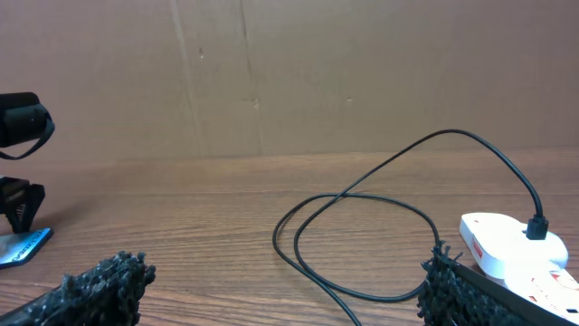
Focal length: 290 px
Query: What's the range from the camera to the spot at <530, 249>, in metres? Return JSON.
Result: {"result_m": 0.264}
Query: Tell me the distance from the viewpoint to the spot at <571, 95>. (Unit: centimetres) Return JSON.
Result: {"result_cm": 52.4}
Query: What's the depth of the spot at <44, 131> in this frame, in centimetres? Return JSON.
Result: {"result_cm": 42.4}
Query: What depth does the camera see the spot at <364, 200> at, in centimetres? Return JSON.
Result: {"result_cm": 46.4}
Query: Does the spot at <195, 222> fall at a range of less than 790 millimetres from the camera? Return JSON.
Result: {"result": true}
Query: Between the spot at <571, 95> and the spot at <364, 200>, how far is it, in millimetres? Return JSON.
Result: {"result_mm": 433}
